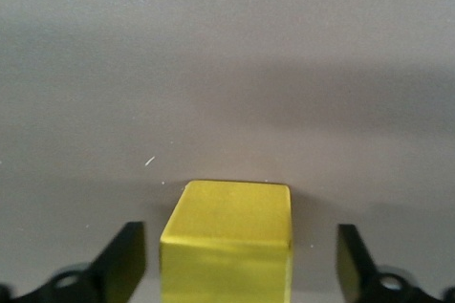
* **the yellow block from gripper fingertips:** 3 centimetres
